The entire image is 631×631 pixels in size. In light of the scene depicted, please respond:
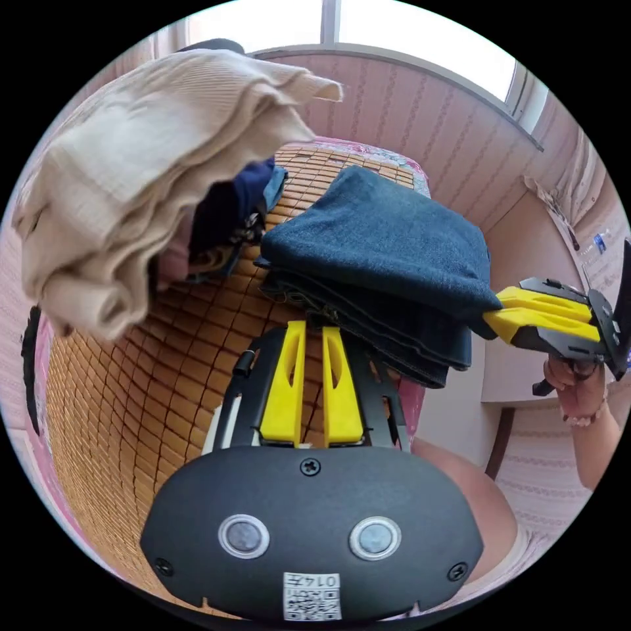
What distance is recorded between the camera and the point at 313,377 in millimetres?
201
